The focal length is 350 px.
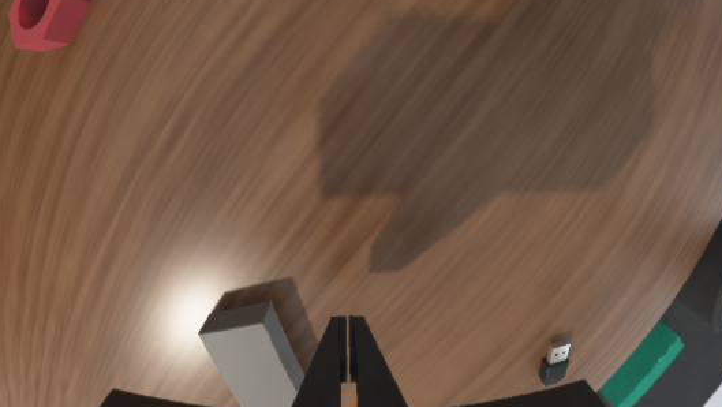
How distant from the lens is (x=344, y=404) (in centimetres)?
16.6

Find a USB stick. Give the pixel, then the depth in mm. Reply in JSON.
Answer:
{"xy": [554, 363], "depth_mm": 161}

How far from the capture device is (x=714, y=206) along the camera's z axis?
15.5cm

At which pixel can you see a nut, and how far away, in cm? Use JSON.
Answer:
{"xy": [59, 12], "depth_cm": 9.1}

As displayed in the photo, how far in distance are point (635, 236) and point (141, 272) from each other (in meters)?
0.26

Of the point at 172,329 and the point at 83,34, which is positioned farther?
the point at 172,329

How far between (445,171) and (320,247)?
0.06 m

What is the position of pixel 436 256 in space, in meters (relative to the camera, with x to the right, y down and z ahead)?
(0.033, 0.023, 0.146)

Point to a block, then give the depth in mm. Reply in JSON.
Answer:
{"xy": [253, 357], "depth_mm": 134}

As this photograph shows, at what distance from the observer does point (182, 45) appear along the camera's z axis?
11.7cm

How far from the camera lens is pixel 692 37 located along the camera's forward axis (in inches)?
4.95

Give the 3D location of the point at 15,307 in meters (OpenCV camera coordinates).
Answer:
(-0.233, 0.071, 0.142)

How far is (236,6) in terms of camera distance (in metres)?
0.12

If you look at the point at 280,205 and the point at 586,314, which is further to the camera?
the point at 586,314

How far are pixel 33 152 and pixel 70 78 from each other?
4.7 cm

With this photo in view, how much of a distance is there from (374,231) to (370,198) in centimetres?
1.4

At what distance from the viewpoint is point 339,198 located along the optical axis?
13.7 centimetres

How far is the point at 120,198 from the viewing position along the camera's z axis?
0.429 feet

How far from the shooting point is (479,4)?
12.1cm
